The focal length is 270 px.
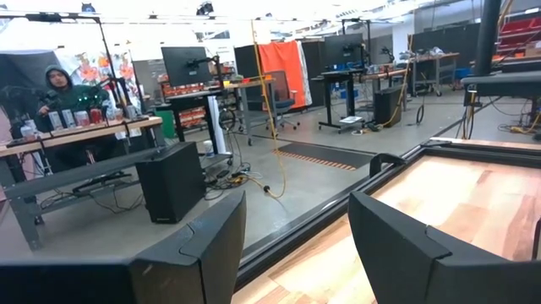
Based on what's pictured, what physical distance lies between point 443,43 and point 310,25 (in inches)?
95.66

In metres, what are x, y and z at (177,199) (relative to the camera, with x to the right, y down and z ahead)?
(-0.838, 0.393, 2.388)

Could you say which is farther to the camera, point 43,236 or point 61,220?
point 61,220

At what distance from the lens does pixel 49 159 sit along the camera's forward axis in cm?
246.2

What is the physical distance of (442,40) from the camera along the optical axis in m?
4.865

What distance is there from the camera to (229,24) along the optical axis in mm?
5286

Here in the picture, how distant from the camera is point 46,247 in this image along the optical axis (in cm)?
225.3

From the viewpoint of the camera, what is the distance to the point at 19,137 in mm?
2237

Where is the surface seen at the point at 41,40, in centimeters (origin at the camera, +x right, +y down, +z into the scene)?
(-277.6, -136.9, 325.2)

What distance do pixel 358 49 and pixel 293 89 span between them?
4.070 ft

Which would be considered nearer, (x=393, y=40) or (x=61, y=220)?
(x=61, y=220)

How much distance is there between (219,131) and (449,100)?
423.4cm

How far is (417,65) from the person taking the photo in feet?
16.215

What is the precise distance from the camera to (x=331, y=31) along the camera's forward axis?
535.4 cm

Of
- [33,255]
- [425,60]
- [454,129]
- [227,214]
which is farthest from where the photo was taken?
[425,60]

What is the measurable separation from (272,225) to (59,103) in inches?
82.67

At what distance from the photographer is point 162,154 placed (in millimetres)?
2403
